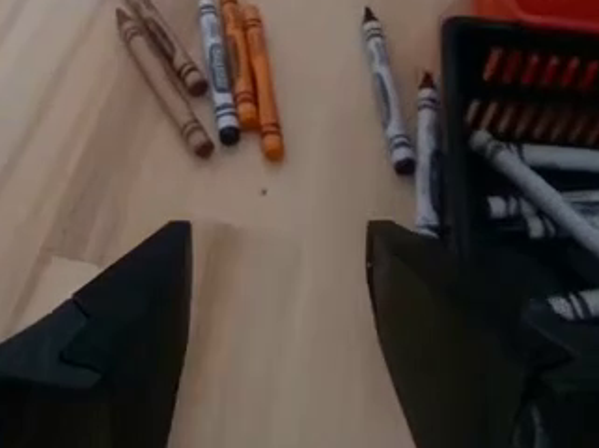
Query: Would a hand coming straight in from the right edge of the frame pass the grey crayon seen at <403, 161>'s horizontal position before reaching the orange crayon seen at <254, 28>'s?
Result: Yes.
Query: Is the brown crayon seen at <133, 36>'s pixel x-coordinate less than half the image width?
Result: Yes.
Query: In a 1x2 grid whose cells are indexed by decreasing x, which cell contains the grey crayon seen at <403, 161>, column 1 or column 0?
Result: Column 0.
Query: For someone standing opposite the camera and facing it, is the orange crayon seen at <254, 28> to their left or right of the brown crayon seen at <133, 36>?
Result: Left.
